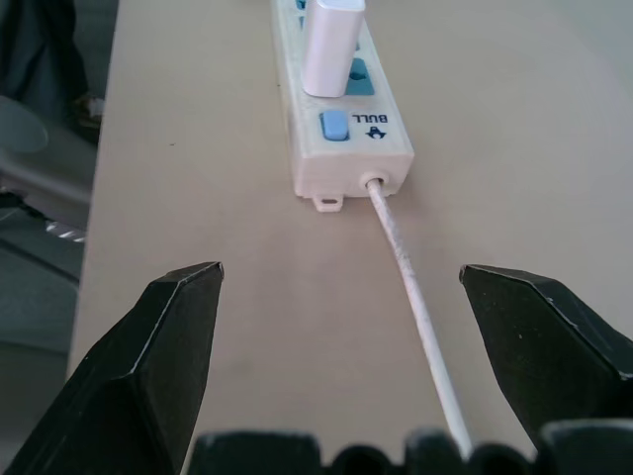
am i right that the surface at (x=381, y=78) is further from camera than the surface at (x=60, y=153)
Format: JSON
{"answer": false}
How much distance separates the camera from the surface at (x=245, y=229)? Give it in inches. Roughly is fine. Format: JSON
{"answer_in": 8}
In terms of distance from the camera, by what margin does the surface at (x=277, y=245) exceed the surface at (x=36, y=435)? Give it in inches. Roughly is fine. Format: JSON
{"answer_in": 6}
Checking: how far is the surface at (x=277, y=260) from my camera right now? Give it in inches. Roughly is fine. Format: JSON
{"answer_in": 7}
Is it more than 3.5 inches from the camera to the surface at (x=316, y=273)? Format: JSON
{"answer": true}
